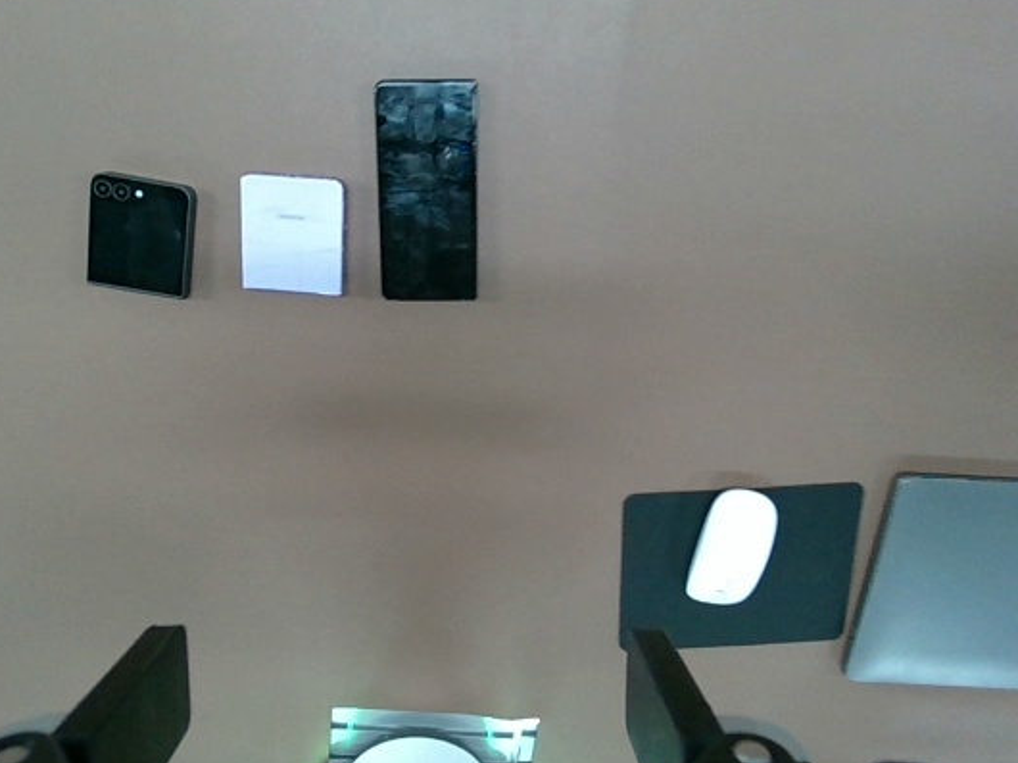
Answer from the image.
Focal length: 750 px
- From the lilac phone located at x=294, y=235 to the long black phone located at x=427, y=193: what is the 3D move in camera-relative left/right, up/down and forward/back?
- right by 9.8 cm, up by 2.9 cm, back by 1.1 cm
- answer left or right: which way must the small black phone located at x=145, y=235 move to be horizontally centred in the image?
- right
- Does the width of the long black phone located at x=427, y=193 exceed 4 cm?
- yes
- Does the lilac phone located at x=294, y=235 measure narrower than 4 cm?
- no
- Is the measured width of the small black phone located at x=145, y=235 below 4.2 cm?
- no
